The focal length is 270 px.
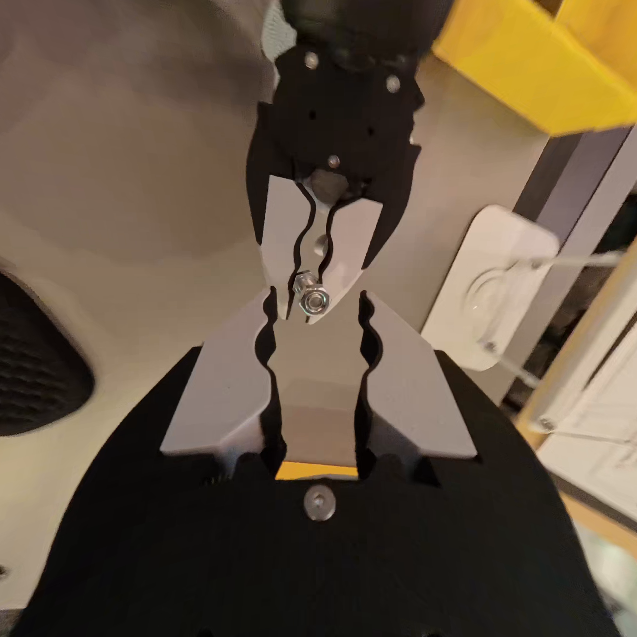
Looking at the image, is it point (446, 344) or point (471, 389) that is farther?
point (446, 344)

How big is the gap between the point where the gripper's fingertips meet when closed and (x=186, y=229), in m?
0.210

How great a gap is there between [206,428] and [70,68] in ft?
1.110

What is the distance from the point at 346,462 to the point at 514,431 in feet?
1.442

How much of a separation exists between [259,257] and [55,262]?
200 millimetres

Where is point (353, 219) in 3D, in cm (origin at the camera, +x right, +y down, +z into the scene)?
(2.1, -5.9, 16.0)

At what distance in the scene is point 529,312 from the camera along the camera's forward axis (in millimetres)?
438

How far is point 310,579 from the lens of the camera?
4.1 cm

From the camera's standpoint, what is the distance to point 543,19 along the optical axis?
206 millimetres

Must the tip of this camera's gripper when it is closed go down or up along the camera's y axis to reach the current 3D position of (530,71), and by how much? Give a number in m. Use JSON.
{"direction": "up", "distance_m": 0.224}

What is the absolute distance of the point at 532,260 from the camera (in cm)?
37.5

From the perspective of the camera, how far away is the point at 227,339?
96 mm

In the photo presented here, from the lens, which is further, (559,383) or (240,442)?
(559,383)

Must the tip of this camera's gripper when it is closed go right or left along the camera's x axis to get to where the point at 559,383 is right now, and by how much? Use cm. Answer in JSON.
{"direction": "right", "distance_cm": 22.4}

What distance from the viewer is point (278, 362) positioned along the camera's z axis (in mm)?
361

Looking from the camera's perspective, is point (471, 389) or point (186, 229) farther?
point (186, 229)

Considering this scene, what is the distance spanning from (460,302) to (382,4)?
1.278ft

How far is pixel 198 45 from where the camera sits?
24.0cm

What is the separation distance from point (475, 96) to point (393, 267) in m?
0.212

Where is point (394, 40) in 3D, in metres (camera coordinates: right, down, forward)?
(0.019, -0.069, 0.066)

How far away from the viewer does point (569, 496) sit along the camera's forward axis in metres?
0.259

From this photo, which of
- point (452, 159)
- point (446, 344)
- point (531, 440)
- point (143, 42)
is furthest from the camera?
point (446, 344)

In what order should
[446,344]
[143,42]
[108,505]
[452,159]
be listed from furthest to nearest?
[446,344], [452,159], [143,42], [108,505]

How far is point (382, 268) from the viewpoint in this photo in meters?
0.352

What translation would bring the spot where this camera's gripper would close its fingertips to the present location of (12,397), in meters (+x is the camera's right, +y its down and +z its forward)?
(-0.322, 0.098, 0.128)

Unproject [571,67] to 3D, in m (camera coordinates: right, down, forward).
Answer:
(0.223, -0.221, 0.236)

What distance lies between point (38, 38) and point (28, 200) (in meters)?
0.129
